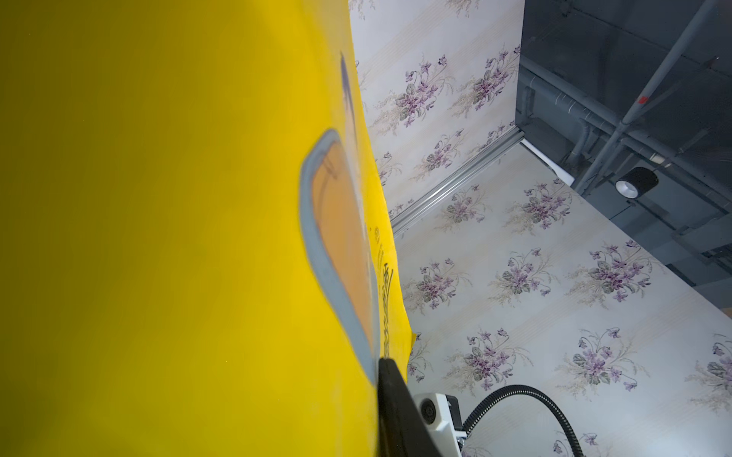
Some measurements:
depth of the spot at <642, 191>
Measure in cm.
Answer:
180.9 centimeters
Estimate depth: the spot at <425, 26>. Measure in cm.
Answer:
44.6 centimeters
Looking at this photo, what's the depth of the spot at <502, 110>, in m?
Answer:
0.691 meters
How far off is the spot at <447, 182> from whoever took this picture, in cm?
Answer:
79.7 centimeters
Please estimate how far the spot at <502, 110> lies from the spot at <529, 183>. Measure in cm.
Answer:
20.8 centimeters
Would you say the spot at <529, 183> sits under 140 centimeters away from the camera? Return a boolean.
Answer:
true
